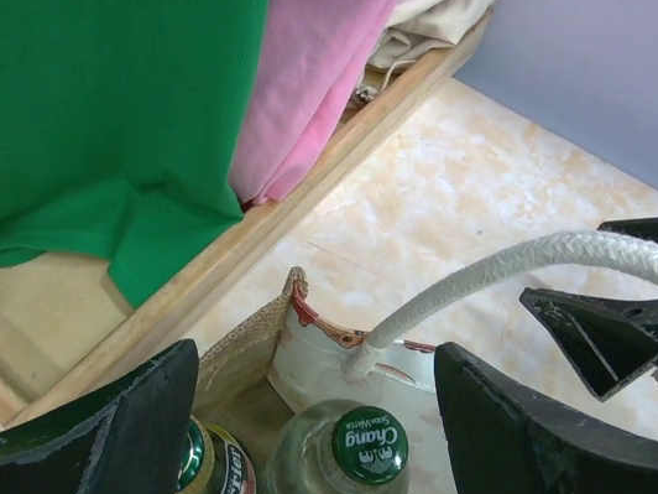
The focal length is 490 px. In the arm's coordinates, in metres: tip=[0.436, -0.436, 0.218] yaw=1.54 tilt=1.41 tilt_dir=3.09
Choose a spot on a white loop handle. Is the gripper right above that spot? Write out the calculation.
White loop handle: at (646, 260)
Where the gripper would land: (302, 417)
Gap right in the image ≈ 0.073 m
Gap up in the image ≈ 0.004 m
Image right, in the arm's axes = (cos(yaw), sin(yaw)) = (cos(1.54), sin(1.54)) = (0.031, 1.000)
Image up, in the arm's axes = (-sin(yaw), cos(yaw)) = (-1.000, 0.031)
Move = gap right × image right + gap up × image up = 0.073 × (0.031, 1.000) + 0.004 × (-1.000, 0.031) = (-0.002, 0.073) m
Target = tip + move = (0.436, -0.436) + (-0.002, 0.073) = (0.434, -0.363) m
Length of the move = √((-0.002)² + 0.073²) = 0.073 m
Lined up (within 0.02 m)? 0.073 ≥ 0.02, so no
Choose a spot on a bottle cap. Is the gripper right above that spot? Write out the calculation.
Bottle cap: at (369, 440)
Where the gripper would land: (302, 417)
Gap right in the image ≈ 0.020 m
Gap up in the image ≈ -0.019 m
Image right, in the arm's axes = (cos(yaw), sin(yaw)) = (cos(1.54), sin(1.54)) = (0.031, 1.000)
Image up, in the arm's axes = (-sin(yaw), cos(yaw)) = (-1.000, 0.031)
Move = gap right × image right + gap up × image up = 0.020 × (0.031, 1.000) + (-0.019) × (-1.000, 0.031) = (0.020, 0.019) m
Target = tip + move = (0.436, -0.436) + (0.020, 0.019) = (0.456, -0.417) m
Length of the move = √(0.020² + 0.019²) = 0.028 m
Lined up (within 0.02 m)? 0.028 ≥ 0.02, so no
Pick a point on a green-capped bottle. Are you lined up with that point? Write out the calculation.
Green-capped bottle: at (335, 478)
Where the gripper would land: (302, 417)
Gap right in the image ≈ 0.011 m
Gap up in the image ≈ -0.029 m
Image right, in the arm's axes = (cos(yaw), sin(yaw)) = (cos(1.54), sin(1.54)) = (0.031, 1.000)
Image up, in the arm's axes = (-sin(yaw), cos(yaw)) = (-1.000, 0.031)
Move = gap right × image right + gap up × image up = 0.011 × (0.031, 1.000) + (-0.029) × (-1.000, 0.031) = (0.029, 0.010) m
Target = tip + move = (0.436, -0.436) + (0.029, 0.010) = (0.465, -0.426) m
Length of the move = √(0.029² + 0.010²) = 0.031 m
Lined up (within 0.02 m)? 0.031 ≥ 0.02, so no
